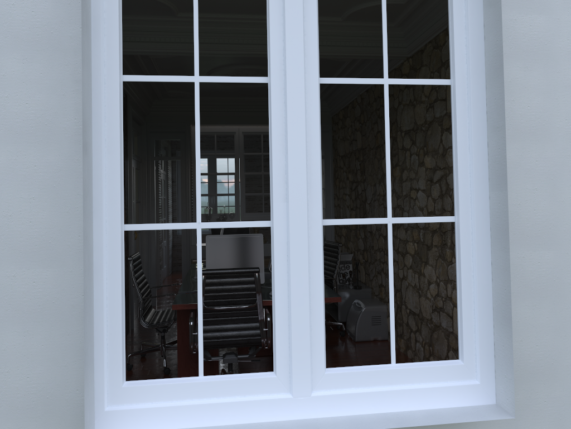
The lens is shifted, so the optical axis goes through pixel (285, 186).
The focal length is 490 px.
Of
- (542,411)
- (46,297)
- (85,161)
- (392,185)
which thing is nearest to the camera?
(85,161)

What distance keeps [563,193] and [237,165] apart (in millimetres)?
5974

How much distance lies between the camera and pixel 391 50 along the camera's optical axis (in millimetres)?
4422

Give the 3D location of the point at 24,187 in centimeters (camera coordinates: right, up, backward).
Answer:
(-98, 0, -185)

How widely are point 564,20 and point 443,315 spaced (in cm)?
245

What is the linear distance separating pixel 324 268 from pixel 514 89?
3751mm

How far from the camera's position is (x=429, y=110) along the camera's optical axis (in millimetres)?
4111

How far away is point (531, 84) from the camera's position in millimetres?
2132

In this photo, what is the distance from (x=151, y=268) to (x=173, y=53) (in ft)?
12.7

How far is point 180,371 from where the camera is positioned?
13.3ft

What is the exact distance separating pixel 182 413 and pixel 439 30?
3.31m

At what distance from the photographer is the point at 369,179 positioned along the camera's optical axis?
226 inches

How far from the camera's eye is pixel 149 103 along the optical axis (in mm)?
6930

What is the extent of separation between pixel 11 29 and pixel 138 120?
4.93 metres

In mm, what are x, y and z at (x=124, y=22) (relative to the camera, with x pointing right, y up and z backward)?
(-1320, 1350, -4051)

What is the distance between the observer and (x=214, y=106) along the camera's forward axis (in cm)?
732

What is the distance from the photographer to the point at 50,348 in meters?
1.85

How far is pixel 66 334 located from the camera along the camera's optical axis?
6.08ft

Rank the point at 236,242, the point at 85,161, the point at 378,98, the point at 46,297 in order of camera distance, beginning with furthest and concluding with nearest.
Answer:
the point at 378,98, the point at 236,242, the point at 46,297, the point at 85,161

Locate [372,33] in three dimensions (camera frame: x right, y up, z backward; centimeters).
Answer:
(77, 135, -436)

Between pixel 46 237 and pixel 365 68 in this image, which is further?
pixel 365 68

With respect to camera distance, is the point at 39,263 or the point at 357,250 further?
the point at 357,250

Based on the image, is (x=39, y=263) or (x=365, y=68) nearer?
(x=39, y=263)
